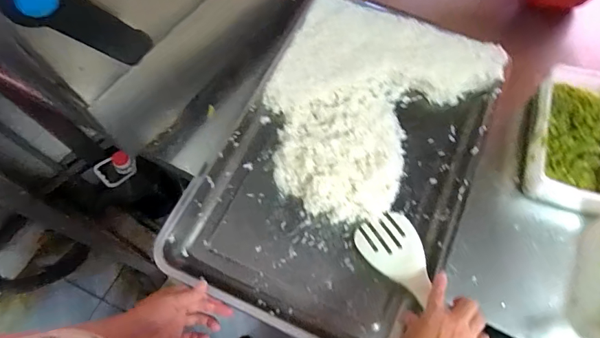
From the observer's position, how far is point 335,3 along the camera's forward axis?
0.774m

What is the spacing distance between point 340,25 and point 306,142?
25.1cm

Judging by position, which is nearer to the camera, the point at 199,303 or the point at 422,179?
the point at 199,303

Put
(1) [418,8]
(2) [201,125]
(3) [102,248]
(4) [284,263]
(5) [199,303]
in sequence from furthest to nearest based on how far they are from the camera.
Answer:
1. (3) [102,248]
2. (1) [418,8]
3. (2) [201,125]
4. (4) [284,263]
5. (5) [199,303]

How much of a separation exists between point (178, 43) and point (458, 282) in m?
0.552

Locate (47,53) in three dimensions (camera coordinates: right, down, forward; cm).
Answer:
(-26.9, -12.3, 44.2)

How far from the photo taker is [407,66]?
0.726 m

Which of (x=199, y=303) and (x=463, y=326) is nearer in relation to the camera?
(x=463, y=326)

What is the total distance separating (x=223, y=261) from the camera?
618mm

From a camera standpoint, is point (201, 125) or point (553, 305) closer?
point (553, 305)

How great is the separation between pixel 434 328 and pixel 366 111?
0.380 meters

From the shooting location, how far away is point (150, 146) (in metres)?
0.707

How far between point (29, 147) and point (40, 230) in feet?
0.879

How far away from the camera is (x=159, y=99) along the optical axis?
63.9 centimetres

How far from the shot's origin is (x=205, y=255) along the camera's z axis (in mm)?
625

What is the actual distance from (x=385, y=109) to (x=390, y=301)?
0.331 metres

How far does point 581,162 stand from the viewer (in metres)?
0.668

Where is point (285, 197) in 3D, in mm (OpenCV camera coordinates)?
(-22, 46, 653)

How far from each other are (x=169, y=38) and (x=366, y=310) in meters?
0.474

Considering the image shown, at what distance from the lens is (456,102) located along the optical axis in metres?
0.724

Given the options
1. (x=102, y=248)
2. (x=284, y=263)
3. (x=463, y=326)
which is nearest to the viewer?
(x=463, y=326)

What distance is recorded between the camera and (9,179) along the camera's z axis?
119.8 cm

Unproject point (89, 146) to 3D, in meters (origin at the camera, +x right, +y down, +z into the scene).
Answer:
(-0.683, -0.071, 1.343)
